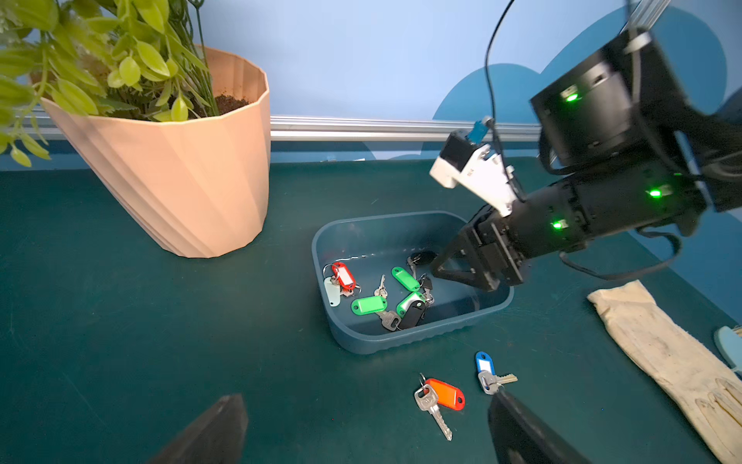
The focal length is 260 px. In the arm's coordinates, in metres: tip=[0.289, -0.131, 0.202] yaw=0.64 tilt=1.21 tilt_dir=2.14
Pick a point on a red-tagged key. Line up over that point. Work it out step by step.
Red-tagged key: at (452, 400)
Going straight down, the gripper lands at: (330, 452)
Error right in the image ≈ 0.126 m
Error up in the image ≈ 0.043 m
Image right, in the arm's axes = (cos(yaw), sin(yaw)) = (cos(0.64), sin(0.64)) = (0.802, 0.597)
Image up, in the arm's axes = (-sin(yaw), cos(yaw)) = (-0.597, 0.802)
Move = error right · image right + error up · image up = 0.126 · (0.802, 0.597) + 0.043 · (-0.597, 0.802) = (0.075, 0.110) m
Goal = tip + move = (0.289, -0.131) + (0.075, 0.110) = (0.364, -0.021) m
Length of the move = √(0.075² + 0.110²) = 0.133 m
Lined up already (within 0.02 m)? 0.133 ≥ 0.02, so no
